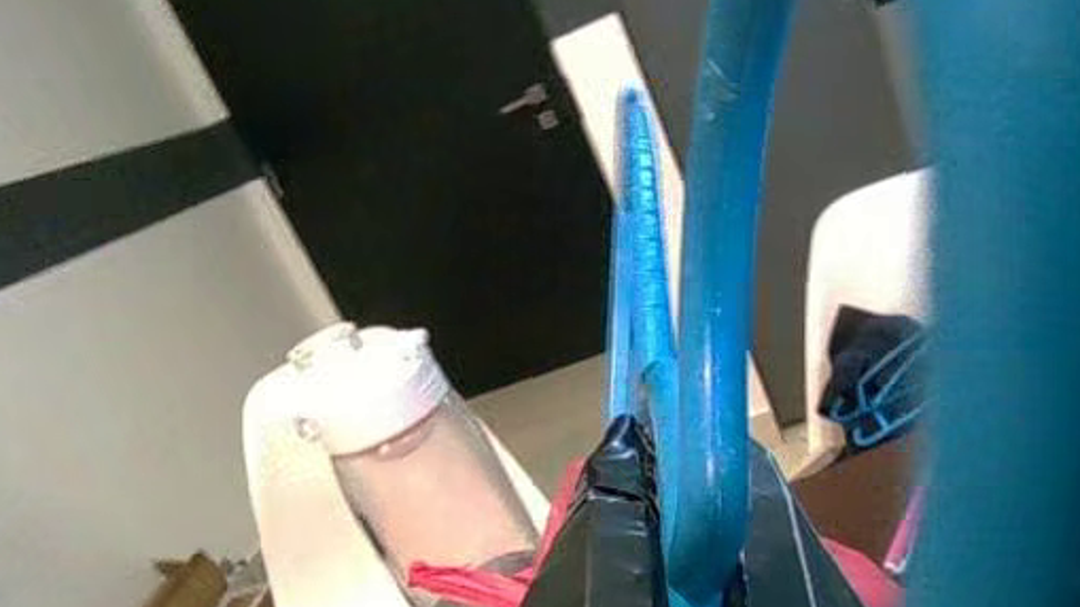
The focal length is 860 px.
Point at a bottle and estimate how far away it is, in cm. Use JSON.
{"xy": [423, 480], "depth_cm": 40.7}
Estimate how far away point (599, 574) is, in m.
0.07
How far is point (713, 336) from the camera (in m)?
0.07
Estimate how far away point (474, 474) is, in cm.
42.5
